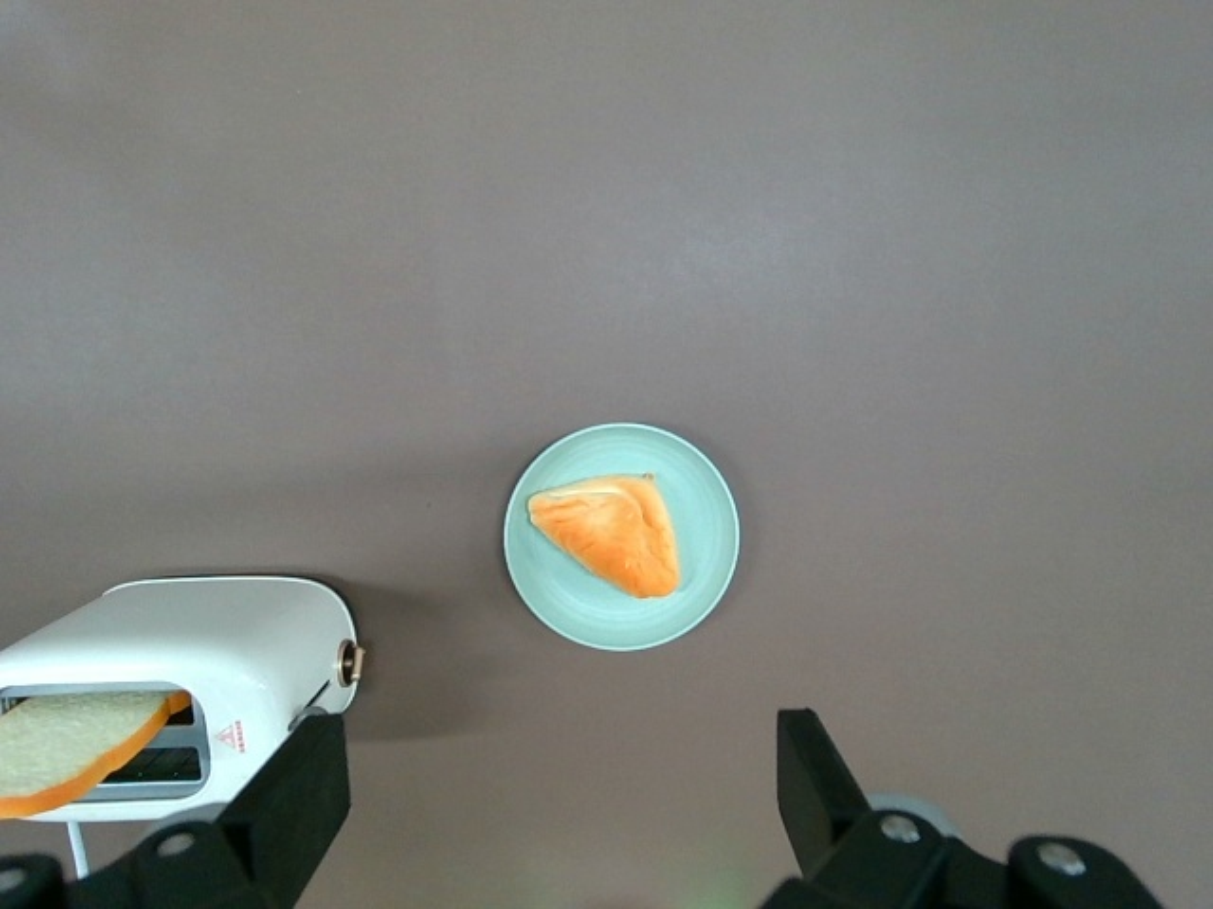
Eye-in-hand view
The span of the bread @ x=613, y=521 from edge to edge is 10.0 cm.
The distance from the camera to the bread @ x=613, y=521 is 59.5 cm.
